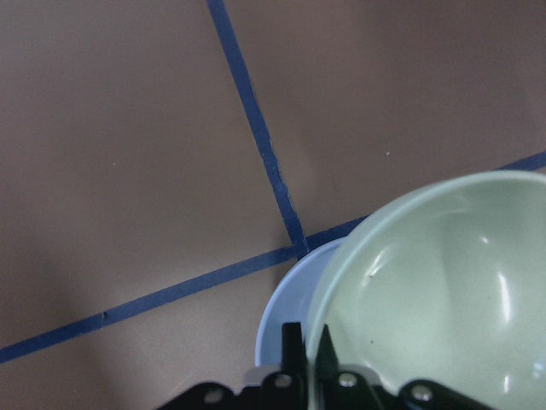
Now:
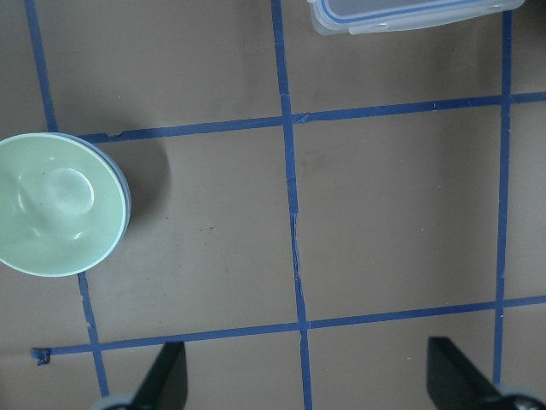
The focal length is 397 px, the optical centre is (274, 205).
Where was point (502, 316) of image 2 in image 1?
out of view
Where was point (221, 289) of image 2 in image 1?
out of view
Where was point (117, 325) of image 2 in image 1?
out of view
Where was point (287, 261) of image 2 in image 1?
out of view
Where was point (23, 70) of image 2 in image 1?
[235, 149]
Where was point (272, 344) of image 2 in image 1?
out of view
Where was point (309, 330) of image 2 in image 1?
out of view
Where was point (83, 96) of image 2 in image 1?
[330, 166]
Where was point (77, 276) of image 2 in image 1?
out of view
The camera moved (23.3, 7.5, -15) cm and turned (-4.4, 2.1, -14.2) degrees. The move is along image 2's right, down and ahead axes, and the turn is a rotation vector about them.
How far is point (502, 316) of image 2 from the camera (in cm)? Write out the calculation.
Match in image 1: out of view, so can't triangulate
Estimated depth ≈ 47.8 cm
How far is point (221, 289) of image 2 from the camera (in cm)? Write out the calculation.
Match in image 1: out of view, so can't triangulate
Estimated depth ≈ 45.8 cm
